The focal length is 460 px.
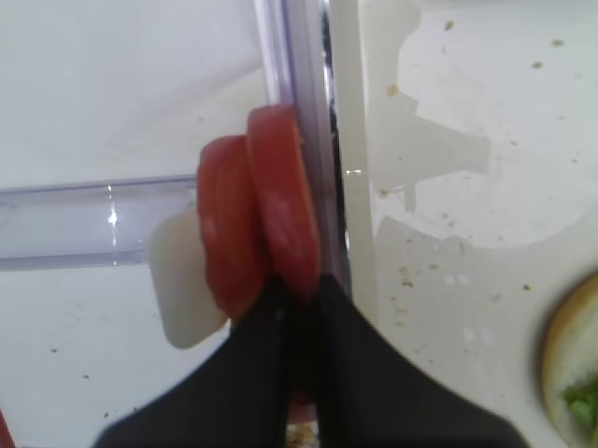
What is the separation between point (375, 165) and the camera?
0.161m

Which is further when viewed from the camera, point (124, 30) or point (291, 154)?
point (124, 30)

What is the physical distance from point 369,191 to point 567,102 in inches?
2.70

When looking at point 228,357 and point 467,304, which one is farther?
point 467,304

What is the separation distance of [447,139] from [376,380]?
10.5cm

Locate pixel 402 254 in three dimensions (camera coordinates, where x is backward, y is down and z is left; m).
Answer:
(-0.172, 0.019, -0.038)

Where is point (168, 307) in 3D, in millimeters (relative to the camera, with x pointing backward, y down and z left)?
(-120, 27, 34)

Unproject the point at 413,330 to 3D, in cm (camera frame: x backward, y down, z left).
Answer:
(-18.3, 5.1, -4.5)

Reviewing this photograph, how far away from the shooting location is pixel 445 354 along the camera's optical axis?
185 millimetres

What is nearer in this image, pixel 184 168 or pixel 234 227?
pixel 234 227

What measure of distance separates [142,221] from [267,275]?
0.278ft

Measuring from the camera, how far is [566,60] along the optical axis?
14.2cm

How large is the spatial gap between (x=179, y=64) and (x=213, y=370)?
115 mm

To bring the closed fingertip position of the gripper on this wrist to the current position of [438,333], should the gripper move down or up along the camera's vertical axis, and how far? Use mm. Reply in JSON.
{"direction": "down", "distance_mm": 24}

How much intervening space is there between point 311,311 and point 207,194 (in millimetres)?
37

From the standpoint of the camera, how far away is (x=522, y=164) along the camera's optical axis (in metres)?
0.155

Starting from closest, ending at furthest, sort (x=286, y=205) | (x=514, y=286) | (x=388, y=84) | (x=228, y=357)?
1. (x=228, y=357)
2. (x=286, y=205)
3. (x=388, y=84)
4. (x=514, y=286)

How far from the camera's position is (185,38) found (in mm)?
155

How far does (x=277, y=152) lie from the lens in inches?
4.37

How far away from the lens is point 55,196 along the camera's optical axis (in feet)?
0.597

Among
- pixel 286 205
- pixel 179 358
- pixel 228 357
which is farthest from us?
pixel 179 358

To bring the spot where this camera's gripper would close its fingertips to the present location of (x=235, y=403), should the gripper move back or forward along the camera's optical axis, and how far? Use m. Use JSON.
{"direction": "back", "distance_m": 0.058}

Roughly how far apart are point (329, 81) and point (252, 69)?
0.026 metres

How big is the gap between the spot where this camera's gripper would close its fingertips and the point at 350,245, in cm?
5.6

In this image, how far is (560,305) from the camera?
17.1 cm

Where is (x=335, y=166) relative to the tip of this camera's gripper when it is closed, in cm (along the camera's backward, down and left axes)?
(-4.2, -4.1, -1.2)

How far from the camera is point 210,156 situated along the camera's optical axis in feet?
0.383
